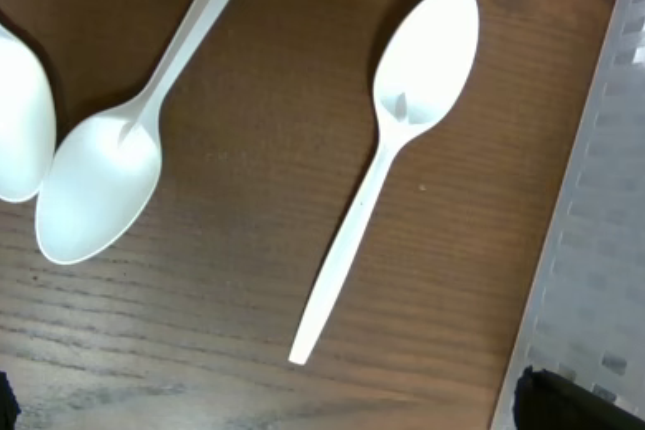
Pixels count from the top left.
### Tell me if the tool tip is pointed at the smooth white handle located at (351, 230) with no more than 3 cm of miss. True or false?
False

### What is the remaining forward travel for the fingers to reach the white spoon located at (429, 57) (centimeters)?
15.3 cm

### What horizontal-and-vertical displacement aligns the gripper with the white spoon located at (429, 57) (centimeters)?
Right by 7.0 cm, then up by 3.2 cm

### How far does the camera sit from the smooth white handle located at (351, 230) (centimeters)?
23.2 cm

